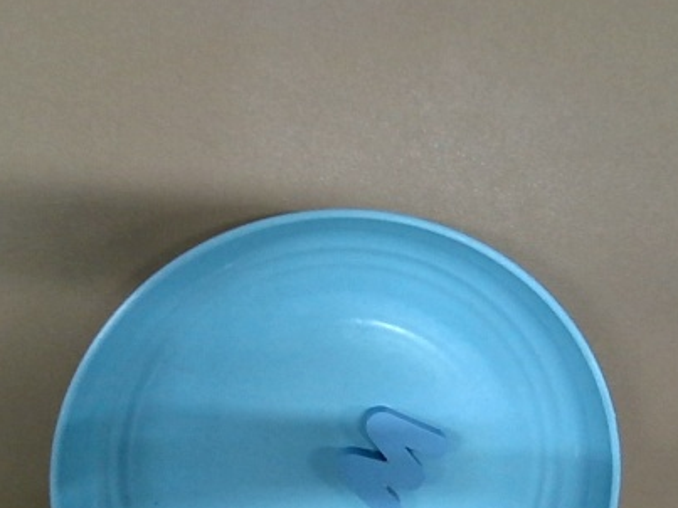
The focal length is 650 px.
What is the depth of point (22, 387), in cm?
23.4
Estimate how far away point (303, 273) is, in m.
0.23
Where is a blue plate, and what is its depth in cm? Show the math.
Location: (308, 333)
Endpoints: (52, 465), (618, 465)
Apparent size = 618 − 52 = 566 px
Actual size ≈ 19.4 cm
Distance from the camera = focal length × actual size ÷ apparent size = 650 × 19.4 ÷ 566 = 22.3 cm
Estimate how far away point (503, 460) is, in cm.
24.8
